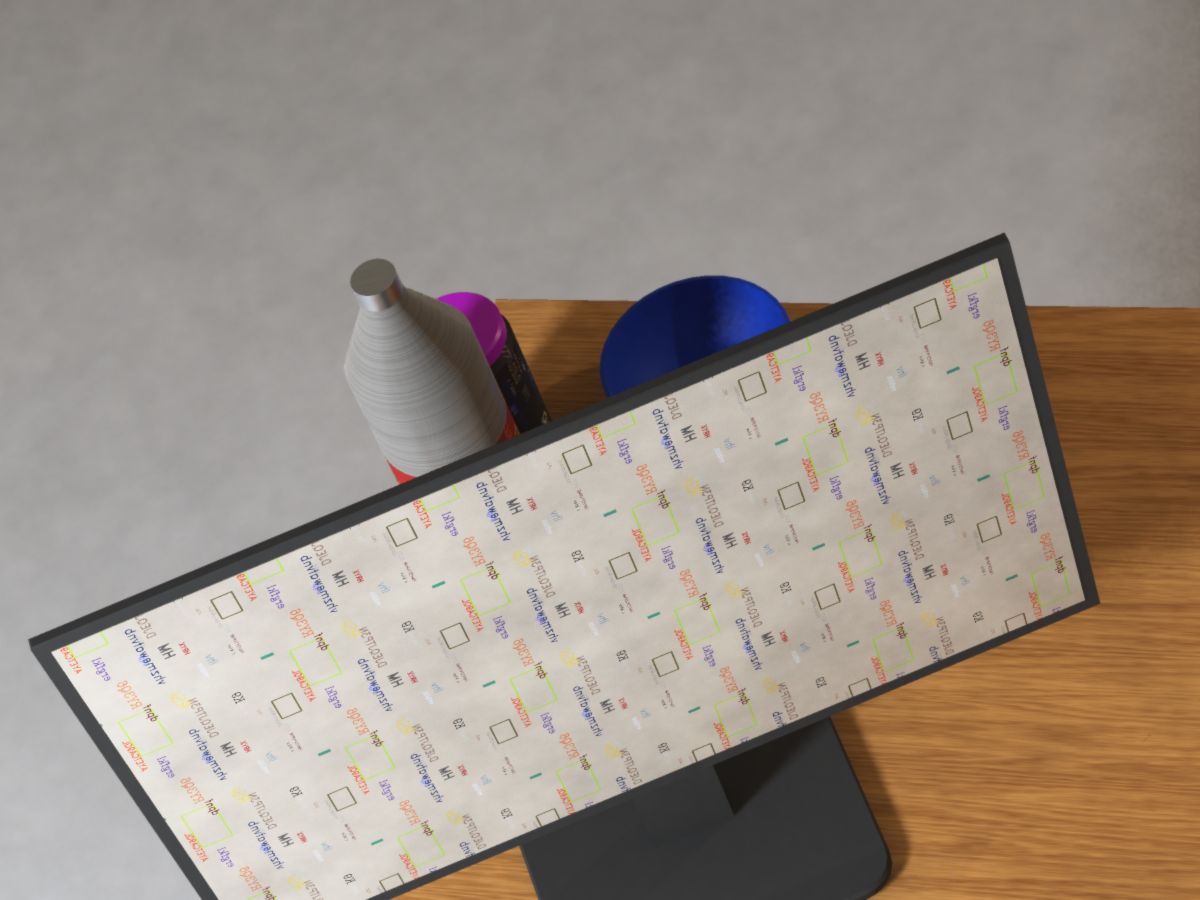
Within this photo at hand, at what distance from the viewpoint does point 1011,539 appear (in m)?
2.136

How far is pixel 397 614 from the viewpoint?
6.601 feet

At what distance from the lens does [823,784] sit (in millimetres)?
2278

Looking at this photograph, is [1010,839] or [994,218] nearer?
[1010,839]

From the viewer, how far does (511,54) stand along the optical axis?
11.878 feet

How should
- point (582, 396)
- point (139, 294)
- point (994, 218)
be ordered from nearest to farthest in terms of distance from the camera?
point (582, 396)
point (994, 218)
point (139, 294)

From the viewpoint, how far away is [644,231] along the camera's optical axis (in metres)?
3.431

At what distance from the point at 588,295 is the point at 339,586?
1446 millimetres

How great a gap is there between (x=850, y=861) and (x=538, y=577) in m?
0.344

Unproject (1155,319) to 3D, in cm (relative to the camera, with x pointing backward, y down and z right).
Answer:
(-244.6, -9.0, 38.4)

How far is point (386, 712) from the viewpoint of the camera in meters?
2.075

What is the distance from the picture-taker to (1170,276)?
3.238 m

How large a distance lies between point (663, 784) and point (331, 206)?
4.758ft

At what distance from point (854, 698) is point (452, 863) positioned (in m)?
0.271

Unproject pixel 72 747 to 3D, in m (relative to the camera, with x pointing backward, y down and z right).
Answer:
(-3.233, 0.272, -0.482)

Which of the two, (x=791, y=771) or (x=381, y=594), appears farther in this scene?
(x=791, y=771)

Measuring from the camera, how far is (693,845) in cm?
227.6

